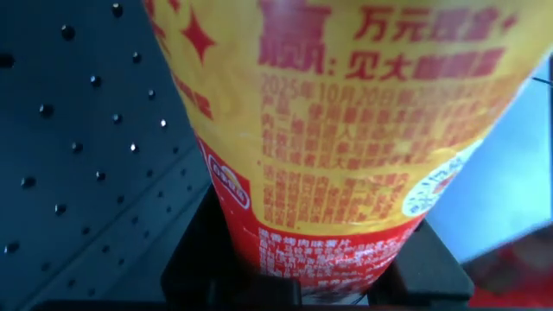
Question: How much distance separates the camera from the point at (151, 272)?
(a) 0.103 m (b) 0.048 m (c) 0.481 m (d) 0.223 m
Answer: d

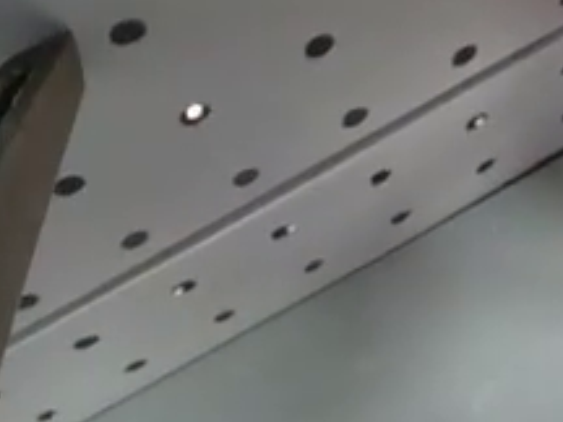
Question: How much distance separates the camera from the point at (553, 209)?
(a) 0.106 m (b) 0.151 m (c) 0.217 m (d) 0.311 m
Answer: c

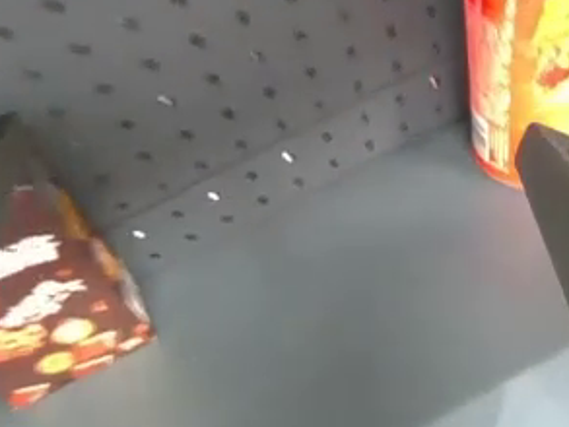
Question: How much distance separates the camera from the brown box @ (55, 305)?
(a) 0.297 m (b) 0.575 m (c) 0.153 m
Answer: a

